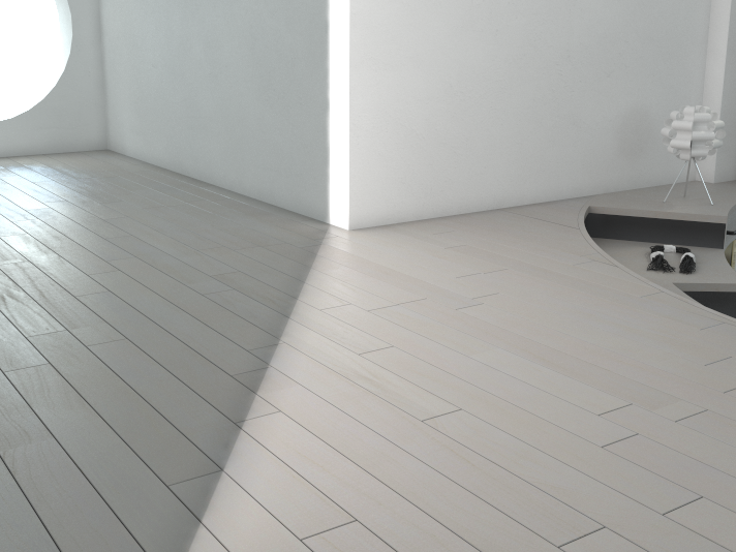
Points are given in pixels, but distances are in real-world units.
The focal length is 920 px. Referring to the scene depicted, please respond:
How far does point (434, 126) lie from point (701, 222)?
149cm

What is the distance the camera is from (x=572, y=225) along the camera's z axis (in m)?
4.47

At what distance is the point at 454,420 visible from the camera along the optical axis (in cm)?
229

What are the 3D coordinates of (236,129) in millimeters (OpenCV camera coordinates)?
(-747, -829, 5151)

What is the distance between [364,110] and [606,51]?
5.38 ft

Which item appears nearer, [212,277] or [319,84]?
[212,277]

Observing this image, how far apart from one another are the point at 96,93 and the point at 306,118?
2970 millimetres

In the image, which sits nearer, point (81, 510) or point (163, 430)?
point (81, 510)

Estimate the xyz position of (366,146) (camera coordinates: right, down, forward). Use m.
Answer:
(-0.01, -0.61, 4.29)

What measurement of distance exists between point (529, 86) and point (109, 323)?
273cm

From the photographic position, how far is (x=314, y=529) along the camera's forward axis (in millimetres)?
1801

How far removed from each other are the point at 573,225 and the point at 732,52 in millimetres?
1917

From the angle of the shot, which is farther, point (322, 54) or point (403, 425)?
point (322, 54)

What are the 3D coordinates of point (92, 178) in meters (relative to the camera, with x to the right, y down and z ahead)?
(-1.73, -0.61, 5.70)

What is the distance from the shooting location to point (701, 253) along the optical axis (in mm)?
4665

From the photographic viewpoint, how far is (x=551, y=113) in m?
4.93

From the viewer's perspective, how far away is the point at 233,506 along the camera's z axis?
74.2 inches

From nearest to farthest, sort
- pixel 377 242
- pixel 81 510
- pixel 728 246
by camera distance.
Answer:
1. pixel 81 510
2. pixel 377 242
3. pixel 728 246

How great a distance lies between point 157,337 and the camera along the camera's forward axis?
2860mm

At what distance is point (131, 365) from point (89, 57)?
15.5 ft

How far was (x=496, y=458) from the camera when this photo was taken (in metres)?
2.10

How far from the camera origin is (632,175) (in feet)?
17.8

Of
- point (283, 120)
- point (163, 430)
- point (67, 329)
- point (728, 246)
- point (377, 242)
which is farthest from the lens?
point (728, 246)
